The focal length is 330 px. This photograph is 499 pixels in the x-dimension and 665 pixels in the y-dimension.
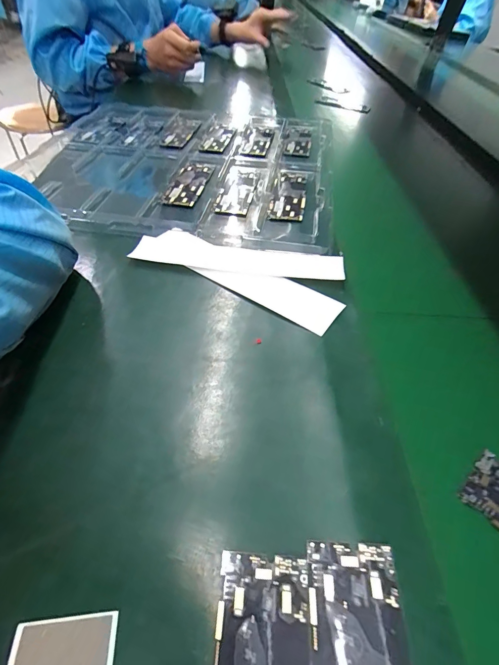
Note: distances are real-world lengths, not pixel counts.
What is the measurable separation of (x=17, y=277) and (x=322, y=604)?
0.268 metres

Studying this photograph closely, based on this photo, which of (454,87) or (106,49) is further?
(454,87)

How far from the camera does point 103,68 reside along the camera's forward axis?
756mm

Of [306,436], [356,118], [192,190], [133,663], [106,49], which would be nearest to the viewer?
[133,663]

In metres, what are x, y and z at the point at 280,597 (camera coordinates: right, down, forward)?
(0.016, 0.134, 0.168)

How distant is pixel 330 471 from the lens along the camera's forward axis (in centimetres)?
21.4

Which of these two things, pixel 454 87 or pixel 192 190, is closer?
pixel 192 190

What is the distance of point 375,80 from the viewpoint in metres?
0.983

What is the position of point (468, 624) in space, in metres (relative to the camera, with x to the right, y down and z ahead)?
(0.109, 0.146, 0.166)

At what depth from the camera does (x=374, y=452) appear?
220 mm

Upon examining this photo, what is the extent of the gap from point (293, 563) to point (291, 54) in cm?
116.4

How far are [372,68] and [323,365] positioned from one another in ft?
3.910

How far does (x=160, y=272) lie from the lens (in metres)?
0.335

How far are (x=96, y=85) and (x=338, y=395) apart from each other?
36.83 inches

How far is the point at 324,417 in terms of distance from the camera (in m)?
0.237

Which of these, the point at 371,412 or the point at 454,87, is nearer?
the point at 371,412

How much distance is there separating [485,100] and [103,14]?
918 mm

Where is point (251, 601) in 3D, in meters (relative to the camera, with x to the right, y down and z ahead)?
(0.001, 0.134, 0.166)

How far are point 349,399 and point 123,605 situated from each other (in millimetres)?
181

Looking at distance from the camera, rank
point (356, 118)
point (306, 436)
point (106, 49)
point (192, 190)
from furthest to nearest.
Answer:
point (356, 118), point (106, 49), point (192, 190), point (306, 436)

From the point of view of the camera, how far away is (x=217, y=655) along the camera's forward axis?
0.153 m

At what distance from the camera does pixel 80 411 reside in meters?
0.239

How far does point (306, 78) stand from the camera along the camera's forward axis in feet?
2.929
